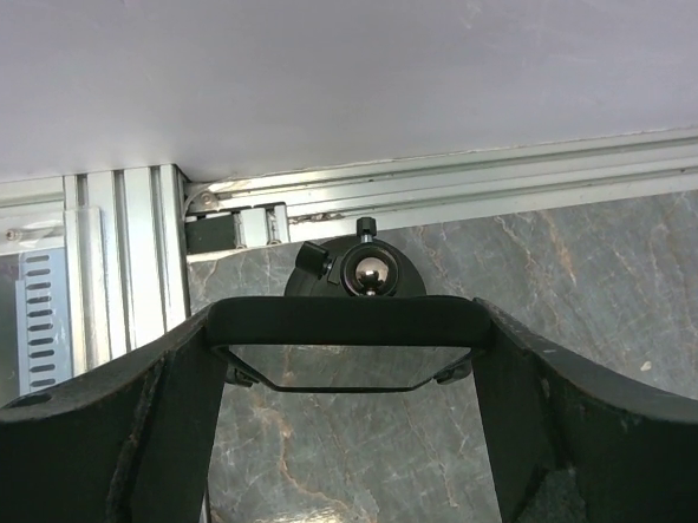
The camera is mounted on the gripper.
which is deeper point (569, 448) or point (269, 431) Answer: Point (269, 431).
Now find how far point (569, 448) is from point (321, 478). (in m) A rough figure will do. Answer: Approximately 0.32 m.
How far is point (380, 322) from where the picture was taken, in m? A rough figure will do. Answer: Approximately 0.11 m.
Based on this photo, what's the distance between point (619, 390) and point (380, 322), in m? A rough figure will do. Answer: Approximately 0.05 m.
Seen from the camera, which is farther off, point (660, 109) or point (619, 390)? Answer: Point (660, 109).
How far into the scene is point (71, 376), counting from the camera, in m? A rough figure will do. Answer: Approximately 0.36 m.
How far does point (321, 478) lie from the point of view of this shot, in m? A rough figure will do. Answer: Approximately 0.36 m.
